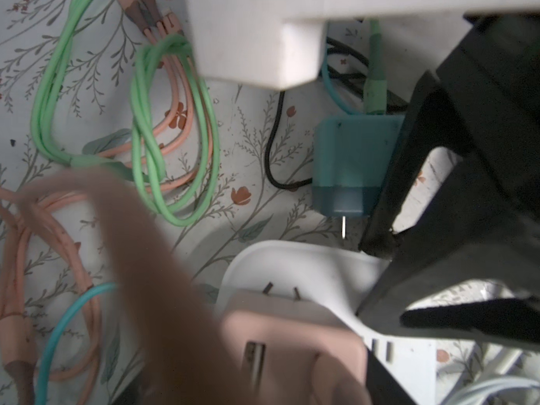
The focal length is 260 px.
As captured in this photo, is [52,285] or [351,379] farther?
[52,285]

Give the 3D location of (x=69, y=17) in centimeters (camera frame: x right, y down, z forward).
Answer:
(-12.8, -11.0, 16.5)

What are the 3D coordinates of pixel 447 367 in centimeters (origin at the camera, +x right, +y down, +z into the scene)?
(9.4, 8.2, 14.1)

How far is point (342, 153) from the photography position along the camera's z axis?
0.420 ft

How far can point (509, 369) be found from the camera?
0.14 m

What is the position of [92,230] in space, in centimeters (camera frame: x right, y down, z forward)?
(-10.0, 1.5, 14.3)

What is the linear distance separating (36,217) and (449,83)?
0.641 feet

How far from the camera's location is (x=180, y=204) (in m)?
0.15

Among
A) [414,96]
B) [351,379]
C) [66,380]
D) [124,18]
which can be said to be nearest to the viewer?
[351,379]

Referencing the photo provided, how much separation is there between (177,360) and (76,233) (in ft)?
0.38

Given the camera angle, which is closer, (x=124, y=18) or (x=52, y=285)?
(x=52, y=285)

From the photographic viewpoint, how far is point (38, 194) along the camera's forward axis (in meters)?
0.14

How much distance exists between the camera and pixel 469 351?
143 millimetres

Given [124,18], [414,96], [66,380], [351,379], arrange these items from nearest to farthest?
[351,379]
[414,96]
[66,380]
[124,18]

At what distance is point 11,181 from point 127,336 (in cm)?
10.7

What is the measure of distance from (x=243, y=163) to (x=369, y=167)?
0.229 ft

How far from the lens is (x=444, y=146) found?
9.8 centimetres

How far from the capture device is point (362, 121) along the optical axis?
0.13 m

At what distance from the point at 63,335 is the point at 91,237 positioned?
0.05 m

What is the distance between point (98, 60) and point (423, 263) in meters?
0.20

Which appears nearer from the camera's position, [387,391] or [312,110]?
[387,391]

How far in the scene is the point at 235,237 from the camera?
148 mm

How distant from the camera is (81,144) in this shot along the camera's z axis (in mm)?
153
